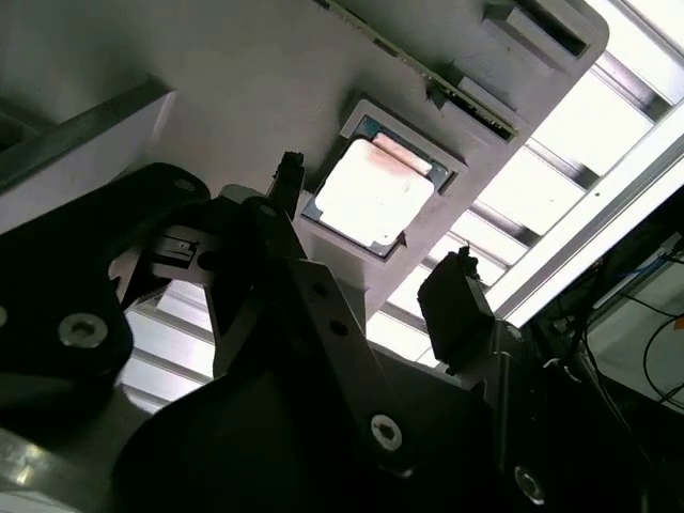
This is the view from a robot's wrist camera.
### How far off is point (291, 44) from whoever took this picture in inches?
6.7 inches.

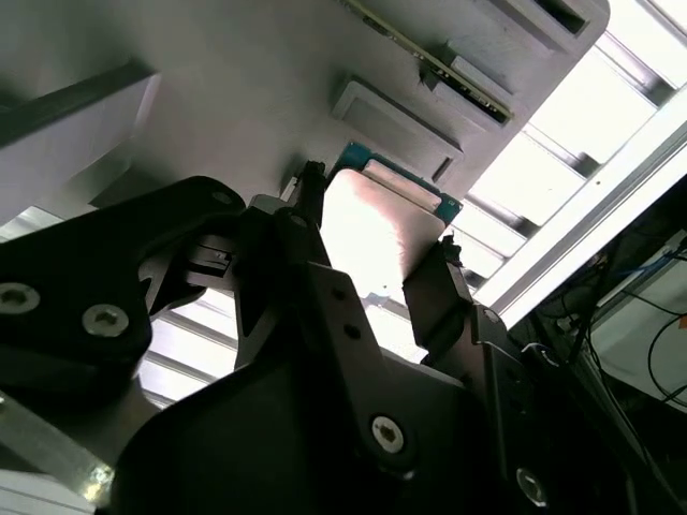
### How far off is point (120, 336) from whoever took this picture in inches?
2.5 inches.

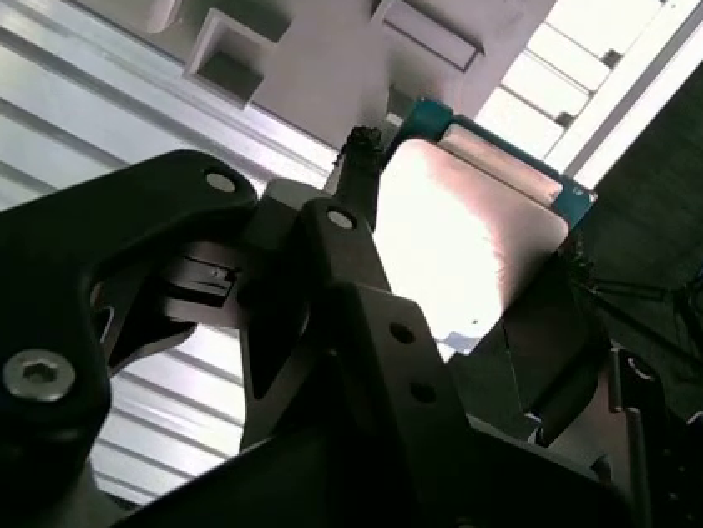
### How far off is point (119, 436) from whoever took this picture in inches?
21.0 inches.

